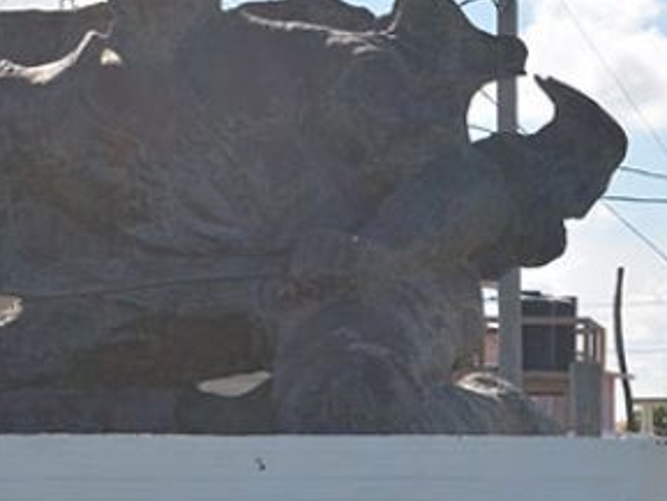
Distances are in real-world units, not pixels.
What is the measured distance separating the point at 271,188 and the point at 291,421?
3.03 ft

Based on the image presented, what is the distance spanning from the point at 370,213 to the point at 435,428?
92 centimetres

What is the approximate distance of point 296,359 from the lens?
6.82 metres

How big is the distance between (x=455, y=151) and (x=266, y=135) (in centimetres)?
62

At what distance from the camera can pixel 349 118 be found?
7.22 metres

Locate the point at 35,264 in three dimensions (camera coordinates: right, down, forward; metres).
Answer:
(-0.99, 0.05, 7.37)

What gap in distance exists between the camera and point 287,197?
7248mm

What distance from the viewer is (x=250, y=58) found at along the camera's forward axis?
24.1 ft

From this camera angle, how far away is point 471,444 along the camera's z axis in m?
6.04

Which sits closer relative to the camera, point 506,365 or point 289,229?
point 289,229

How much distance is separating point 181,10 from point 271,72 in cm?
36

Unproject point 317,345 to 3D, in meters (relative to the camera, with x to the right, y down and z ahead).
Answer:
(-0.05, 0.29, 6.77)

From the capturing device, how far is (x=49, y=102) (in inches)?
287

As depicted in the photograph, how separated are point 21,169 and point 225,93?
28.6 inches

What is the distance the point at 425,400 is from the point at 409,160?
0.94 meters

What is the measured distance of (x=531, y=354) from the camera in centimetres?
3936

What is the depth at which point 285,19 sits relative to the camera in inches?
312

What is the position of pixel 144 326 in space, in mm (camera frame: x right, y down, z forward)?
(-612, 246, 7146)

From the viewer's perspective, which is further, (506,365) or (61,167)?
(506,365)

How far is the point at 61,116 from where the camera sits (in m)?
7.27
